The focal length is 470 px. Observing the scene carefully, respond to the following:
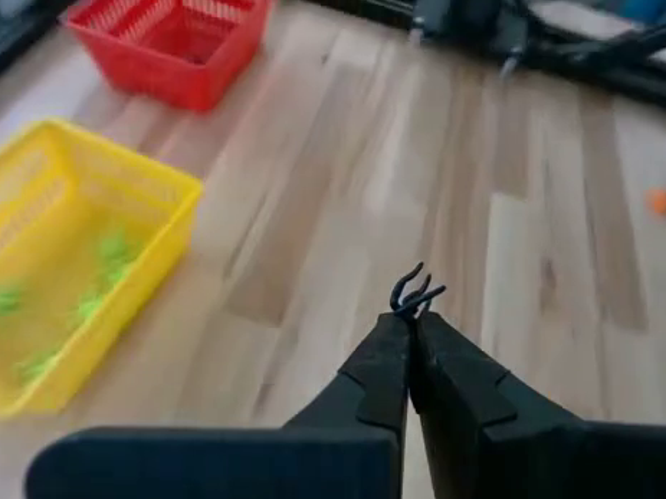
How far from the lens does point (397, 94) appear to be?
0.448 metres

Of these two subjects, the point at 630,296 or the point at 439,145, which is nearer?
the point at 630,296

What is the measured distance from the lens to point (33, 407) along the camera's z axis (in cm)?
22.1

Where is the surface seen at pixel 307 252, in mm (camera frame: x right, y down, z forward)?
(-18, 2, 336)

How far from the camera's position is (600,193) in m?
0.410

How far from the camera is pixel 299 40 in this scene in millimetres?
472

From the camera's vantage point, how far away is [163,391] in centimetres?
27.1

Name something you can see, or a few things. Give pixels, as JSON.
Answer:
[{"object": "tiny black spider trinket", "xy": [409, 294]}]

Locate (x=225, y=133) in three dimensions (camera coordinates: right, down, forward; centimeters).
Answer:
(-8.7, -9.5, 39.0)

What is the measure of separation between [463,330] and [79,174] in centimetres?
27.5

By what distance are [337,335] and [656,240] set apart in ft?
0.988

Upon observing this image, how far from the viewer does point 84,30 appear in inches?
13.72

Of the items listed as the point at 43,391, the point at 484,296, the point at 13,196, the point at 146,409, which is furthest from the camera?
the point at 484,296

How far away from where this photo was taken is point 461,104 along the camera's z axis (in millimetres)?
453

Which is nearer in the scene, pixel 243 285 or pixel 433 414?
pixel 433 414

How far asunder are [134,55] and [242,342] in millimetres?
228

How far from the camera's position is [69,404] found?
262mm

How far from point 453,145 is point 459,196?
61 mm
